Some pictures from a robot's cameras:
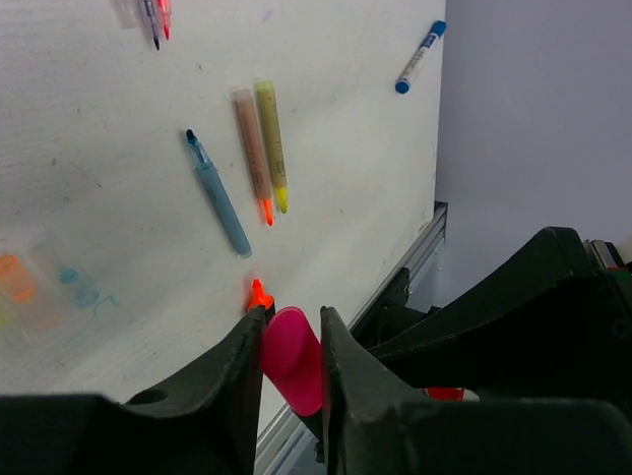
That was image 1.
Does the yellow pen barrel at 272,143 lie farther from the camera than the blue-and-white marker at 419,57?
No.
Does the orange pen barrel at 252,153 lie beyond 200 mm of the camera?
Yes.
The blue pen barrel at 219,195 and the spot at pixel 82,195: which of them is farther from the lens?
The blue pen barrel at 219,195.
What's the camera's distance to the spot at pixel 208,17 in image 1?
238 mm.
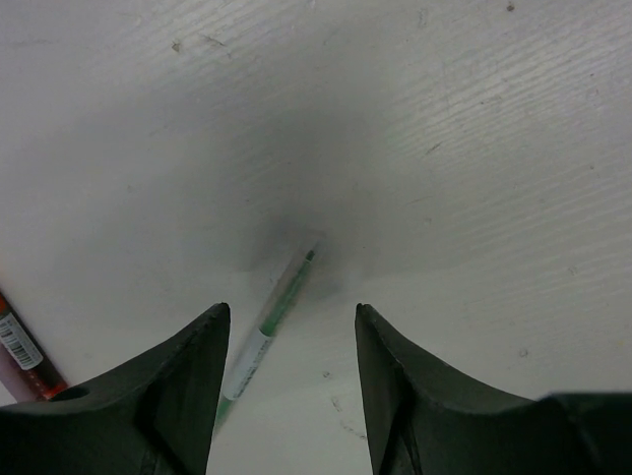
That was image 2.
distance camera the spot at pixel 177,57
126 mm.
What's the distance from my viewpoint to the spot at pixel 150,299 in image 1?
248 mm.
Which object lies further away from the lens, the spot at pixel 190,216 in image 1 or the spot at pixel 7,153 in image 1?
The spot at pixel 190,216 in image 1.
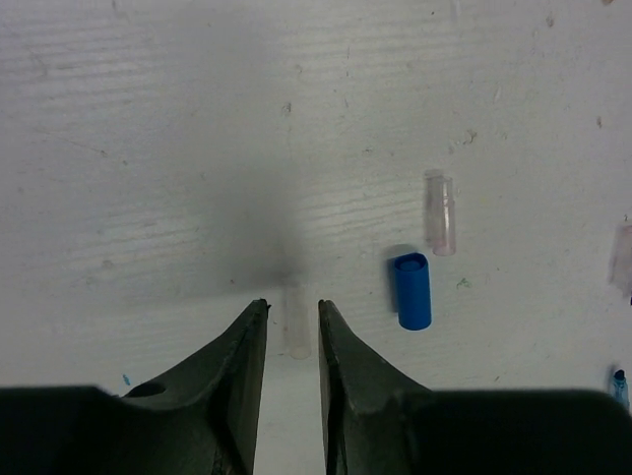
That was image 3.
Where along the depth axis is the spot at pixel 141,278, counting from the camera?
157 mm.
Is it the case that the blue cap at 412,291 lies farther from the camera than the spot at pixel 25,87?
Yes.
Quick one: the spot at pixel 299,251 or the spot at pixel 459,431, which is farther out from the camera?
The spot at pixel 299,251.
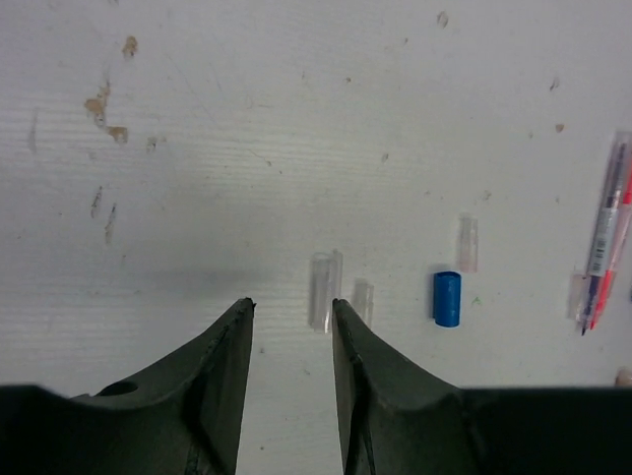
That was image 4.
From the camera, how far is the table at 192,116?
186 mm.
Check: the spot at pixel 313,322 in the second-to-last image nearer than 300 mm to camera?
Yes.
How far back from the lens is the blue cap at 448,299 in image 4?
233 mm.
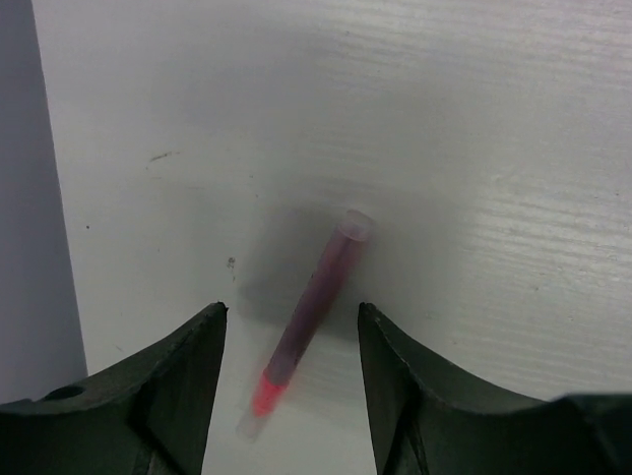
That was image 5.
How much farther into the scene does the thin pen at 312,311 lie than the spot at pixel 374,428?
41 mm.
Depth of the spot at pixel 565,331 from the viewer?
130 mm.
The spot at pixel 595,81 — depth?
104 mm.
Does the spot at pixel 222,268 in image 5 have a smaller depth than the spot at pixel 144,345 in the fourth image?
Yes.
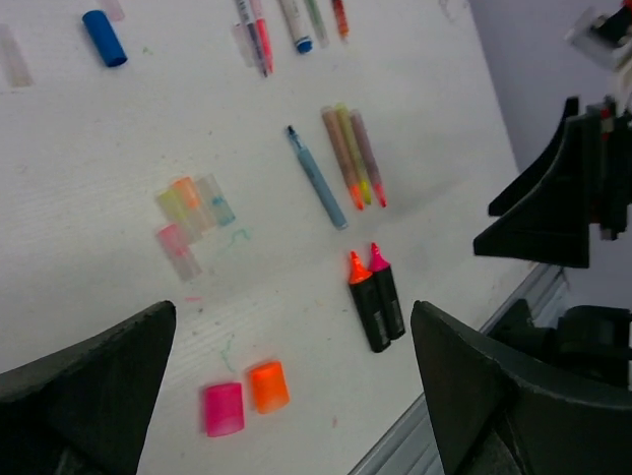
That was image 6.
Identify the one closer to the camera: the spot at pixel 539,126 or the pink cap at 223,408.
The pink cap at 223,408.
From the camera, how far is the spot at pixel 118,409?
103 mm.
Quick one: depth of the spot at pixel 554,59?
637 mm.
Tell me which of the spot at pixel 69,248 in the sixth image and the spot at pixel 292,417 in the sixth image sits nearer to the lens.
The spot at pixel 69,248 in the sixth image.
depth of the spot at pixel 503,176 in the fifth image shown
118 mm.
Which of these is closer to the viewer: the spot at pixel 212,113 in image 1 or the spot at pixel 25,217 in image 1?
The spot at pixel 25,217 in image 1.
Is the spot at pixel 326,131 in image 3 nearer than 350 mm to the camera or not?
Yes.
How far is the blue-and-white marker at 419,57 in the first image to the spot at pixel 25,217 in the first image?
463 mm.
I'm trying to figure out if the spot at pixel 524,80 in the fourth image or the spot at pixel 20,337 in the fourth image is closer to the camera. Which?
The spot at pixel 20,337 in the fourth image.
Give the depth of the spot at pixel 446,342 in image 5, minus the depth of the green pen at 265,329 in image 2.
-37 mm.
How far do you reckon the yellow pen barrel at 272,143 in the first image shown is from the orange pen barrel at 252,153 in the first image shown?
19 mm.
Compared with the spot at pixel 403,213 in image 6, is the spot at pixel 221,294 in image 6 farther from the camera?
No.
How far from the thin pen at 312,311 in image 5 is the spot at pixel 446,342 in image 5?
51 mm.
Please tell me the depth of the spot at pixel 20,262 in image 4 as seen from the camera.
173 mm.
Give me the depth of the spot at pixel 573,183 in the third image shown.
175 mm.
